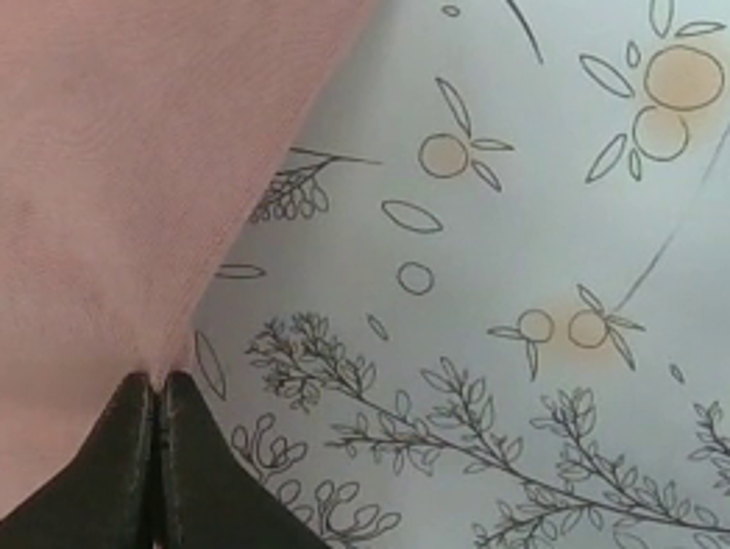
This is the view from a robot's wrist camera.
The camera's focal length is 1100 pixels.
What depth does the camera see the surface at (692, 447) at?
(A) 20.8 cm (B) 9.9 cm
A
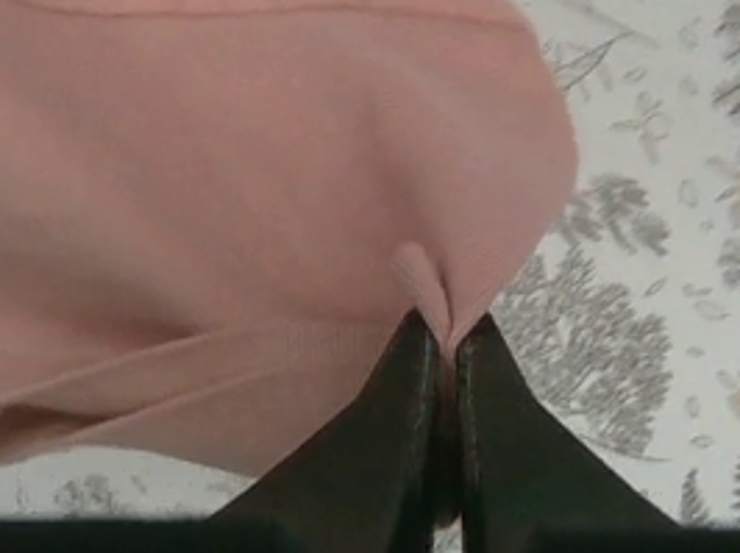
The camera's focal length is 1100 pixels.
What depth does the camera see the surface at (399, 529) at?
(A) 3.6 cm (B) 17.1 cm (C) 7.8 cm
C
